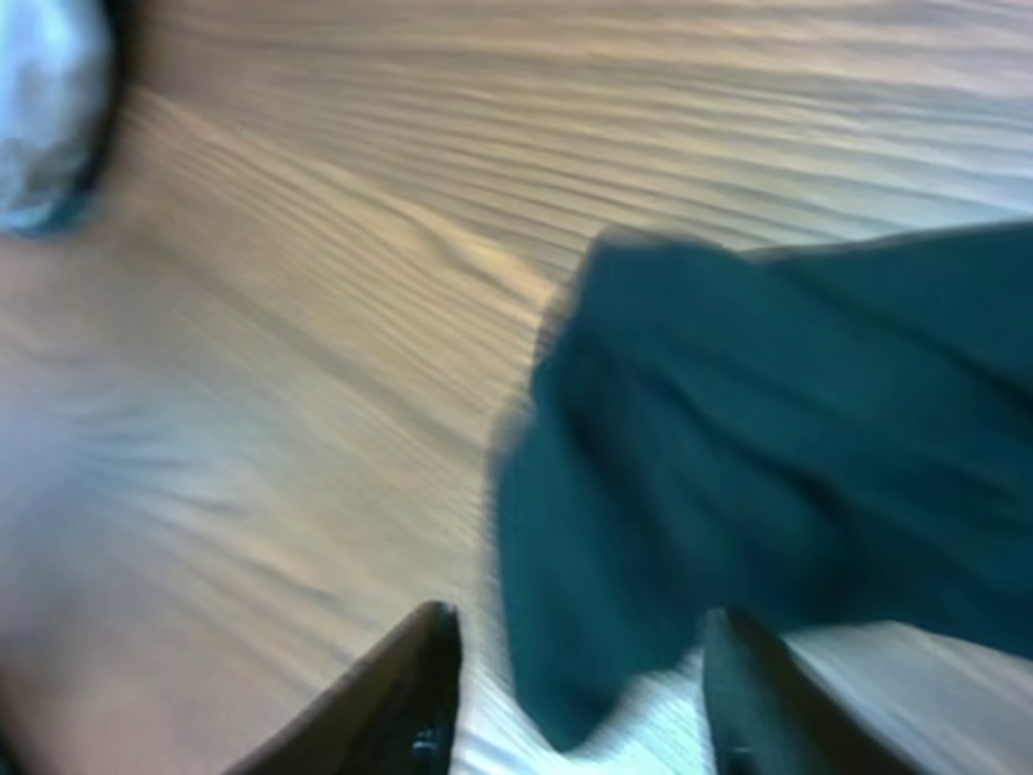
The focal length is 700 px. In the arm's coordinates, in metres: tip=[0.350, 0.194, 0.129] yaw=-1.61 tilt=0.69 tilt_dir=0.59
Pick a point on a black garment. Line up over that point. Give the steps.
Black garment: at (926, 431)
Spot straight below the gripper: (769, 545)
Offset right in the picture ≈ 0.044 m
Offset up in the picture ≈ 0.033 m
Picture right, in the arm's axes = (cos(yaw), sin(yaw)) = (cos(-1.61), sin(-1.61)) = (-0.039, -0.999)
Picture up, in the arm's axes = (-sin(yaw), cos(yaw)) = (0.999, -0.039)
Move = offset right × picture right + offset up × picture up = 0.044 × (-0.039, -0.999) + 0.033 × (0.999, -0.039) = (0.031, -0.045) m
New position = tip + move = (0.350, 0.194) + (0.031, -0.045) = (0.381, 0.149) m
Length of the move = √(0.031² + (-0.045)²) = 0.055 m
Lined up already (within 0.02 m)? 0.055 ≥ 0.02, so no
